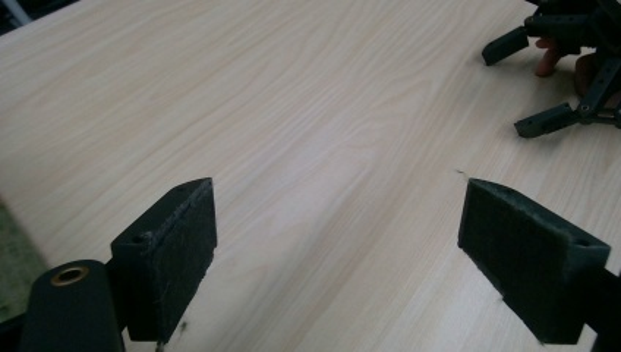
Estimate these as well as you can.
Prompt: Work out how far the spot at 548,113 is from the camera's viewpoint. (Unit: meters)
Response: Approx. 0.261 m

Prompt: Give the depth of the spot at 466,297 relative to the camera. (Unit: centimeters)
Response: Approx. 21.6 cm

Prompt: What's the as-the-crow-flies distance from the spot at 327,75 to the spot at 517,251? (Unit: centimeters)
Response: Approx. 27.1 cm

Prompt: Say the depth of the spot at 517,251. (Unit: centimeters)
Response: Approx. 7.3 cm

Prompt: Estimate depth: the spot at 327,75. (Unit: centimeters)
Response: Approx. 31.6 cm

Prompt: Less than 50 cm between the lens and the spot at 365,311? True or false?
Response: True

